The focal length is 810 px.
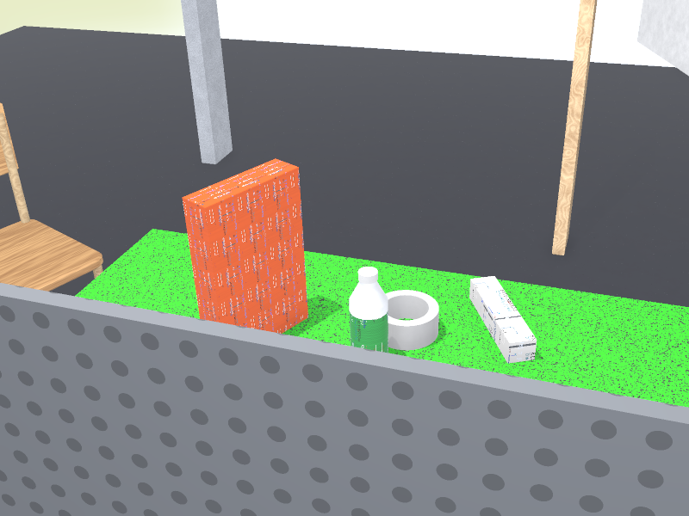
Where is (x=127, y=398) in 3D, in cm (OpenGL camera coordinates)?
(-21.8, -14.1, -80.7)

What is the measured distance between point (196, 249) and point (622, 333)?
2.335 feet

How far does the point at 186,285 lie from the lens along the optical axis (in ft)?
4.986

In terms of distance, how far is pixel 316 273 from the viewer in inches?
60.86

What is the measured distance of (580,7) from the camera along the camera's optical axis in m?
2.724

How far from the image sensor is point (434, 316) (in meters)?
1.320

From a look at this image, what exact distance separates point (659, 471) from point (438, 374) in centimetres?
18.7

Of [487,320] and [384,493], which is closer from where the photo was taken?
[384,493]

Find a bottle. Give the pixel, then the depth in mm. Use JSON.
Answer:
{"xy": [369, 313], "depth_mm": 1220}

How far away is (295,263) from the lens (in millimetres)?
1342

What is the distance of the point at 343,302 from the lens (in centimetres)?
145.4

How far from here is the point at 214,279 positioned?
1.216m

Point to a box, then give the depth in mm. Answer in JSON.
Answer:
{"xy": [502, 320], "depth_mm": 1317}

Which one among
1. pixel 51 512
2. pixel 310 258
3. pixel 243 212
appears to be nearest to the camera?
pixel 51 512

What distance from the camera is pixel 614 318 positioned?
1.383m

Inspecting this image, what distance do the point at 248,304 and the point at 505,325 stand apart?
41.6cm

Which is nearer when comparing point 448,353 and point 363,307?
point 363,307

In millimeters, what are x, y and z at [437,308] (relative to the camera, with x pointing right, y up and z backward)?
(154, -84, -1342)

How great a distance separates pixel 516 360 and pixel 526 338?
4.1 centimetres
